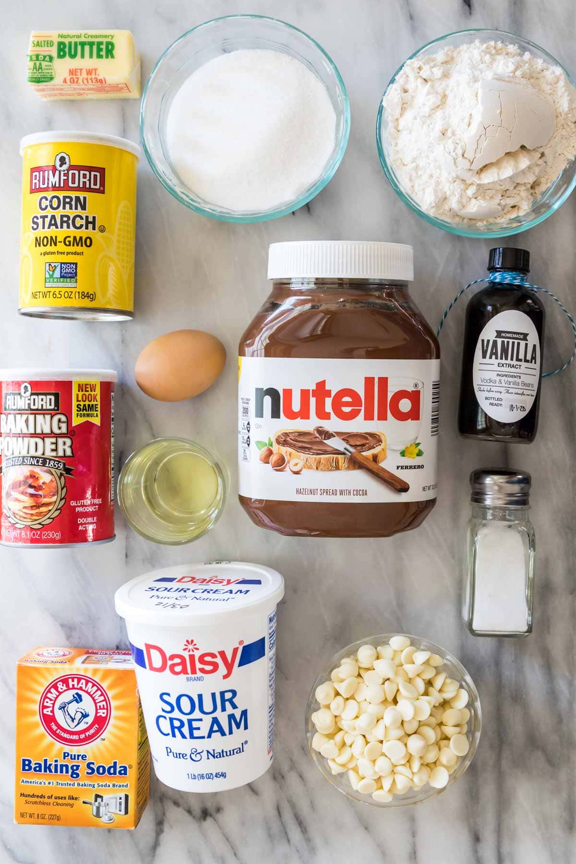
[INFO] distance camera to the vanilla extract bottle @ [502, 355]: 563mm.
[INFO] distance camera to the nutella jar @ [339, 394]: 551mm.
[INFO] distance camera to the sour cream tub @ [205, 669]: 550mm.
[INFO] distance camera to the corn starch container @ [78, 225]: 563mm.
[INFO] distance camera to the baking soda box @ [79, 739]: 602mm.
[INFO] distance camera to point [312, 664]: 633mm.
